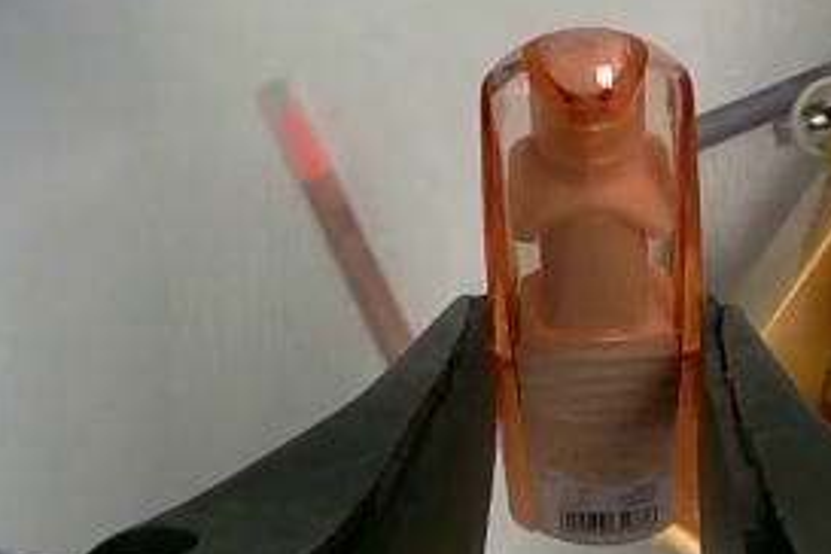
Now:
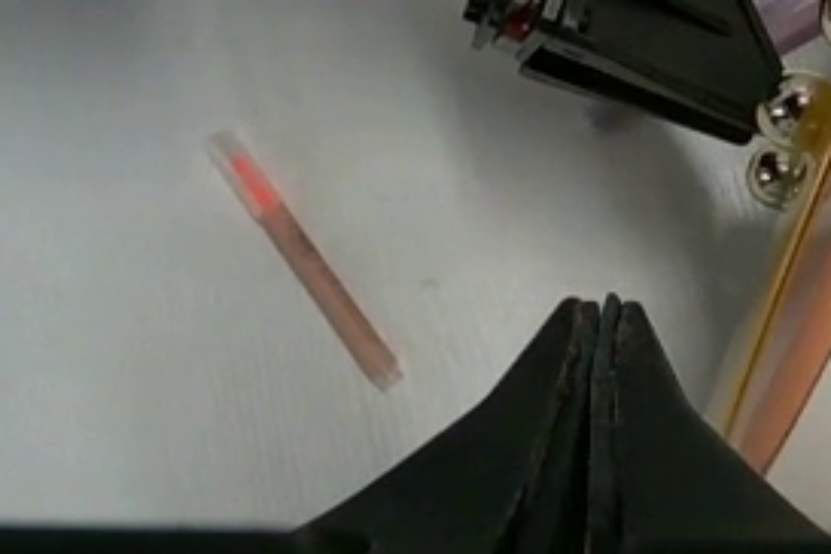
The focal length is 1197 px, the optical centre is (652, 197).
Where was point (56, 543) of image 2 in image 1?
on the gripper
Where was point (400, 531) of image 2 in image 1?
on the gripper
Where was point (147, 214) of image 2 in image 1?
[179, 153]
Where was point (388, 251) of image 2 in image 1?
[432, 241]
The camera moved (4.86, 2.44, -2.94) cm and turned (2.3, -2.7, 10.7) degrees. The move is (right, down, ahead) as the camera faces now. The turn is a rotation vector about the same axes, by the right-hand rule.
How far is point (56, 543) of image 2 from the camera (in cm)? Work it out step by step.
Same point in image 1: it moves with the camera, so can't triangulate
Depth ≈ 3.4 cm
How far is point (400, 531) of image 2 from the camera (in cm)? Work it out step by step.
Same point in image 1: it moves with the camera, so can't triangulate
Depth ≈ 7.8 cm
